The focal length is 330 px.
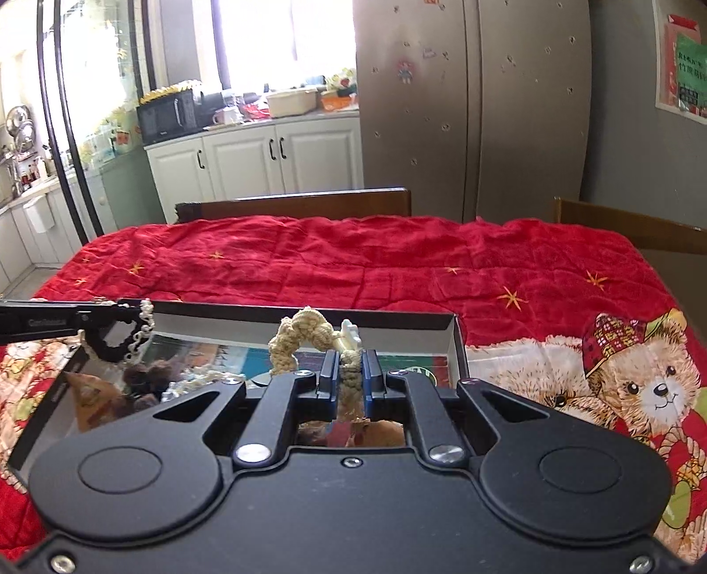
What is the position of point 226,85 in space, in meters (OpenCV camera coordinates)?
(-0.812, -1.257, 1.756)

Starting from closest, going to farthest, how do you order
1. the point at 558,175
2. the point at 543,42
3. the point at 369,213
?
the point at 369,213
the point at 543,42
the point at 558,175

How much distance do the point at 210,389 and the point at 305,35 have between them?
2.118 m

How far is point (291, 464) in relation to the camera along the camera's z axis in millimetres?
53

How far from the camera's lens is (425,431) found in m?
0.064

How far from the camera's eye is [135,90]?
61.20 inches

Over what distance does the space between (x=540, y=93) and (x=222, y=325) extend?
1252 mm

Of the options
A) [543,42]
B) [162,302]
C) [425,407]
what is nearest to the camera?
[425,407]

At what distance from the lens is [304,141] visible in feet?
4.993

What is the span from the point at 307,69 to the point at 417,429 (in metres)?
2.088

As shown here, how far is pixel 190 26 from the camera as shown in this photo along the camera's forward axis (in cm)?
147.3

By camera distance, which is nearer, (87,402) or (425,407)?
(425,407)

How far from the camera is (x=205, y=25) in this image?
59.11 inches

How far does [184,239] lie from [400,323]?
373 mm

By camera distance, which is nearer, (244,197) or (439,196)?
(439,196)

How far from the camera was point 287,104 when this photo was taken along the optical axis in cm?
150.5

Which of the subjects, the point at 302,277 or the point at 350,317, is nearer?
the point at 350,317

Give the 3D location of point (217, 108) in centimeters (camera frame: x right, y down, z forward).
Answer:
(-80.4, -101.7, 165.3)

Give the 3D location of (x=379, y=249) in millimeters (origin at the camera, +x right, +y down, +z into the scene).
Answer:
(32, -34, 378)

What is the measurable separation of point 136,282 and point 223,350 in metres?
0.214

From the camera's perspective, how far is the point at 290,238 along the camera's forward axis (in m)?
0.415

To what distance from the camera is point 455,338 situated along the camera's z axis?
8.73 inches

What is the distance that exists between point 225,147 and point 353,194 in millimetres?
1380
